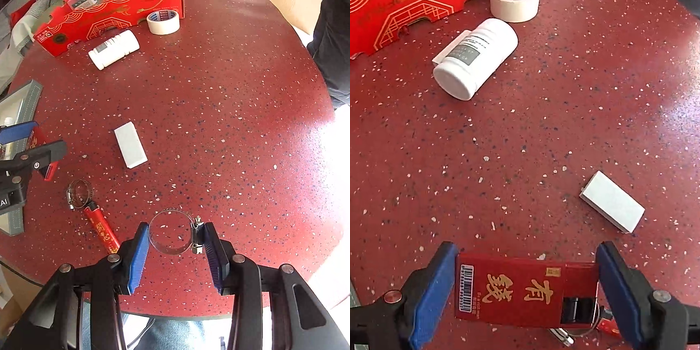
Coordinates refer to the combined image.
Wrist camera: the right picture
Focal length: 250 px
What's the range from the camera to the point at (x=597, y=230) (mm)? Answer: 197
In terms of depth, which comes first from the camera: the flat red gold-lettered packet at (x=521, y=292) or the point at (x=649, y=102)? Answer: flat red gold-lettered packet at (x=521, y=292)
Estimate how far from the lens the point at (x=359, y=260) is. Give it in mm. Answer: 172
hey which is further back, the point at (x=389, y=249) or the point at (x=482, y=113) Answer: point at (x=482, y=113)
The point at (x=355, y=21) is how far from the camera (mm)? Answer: 172
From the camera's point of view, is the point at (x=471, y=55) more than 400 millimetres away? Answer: No.
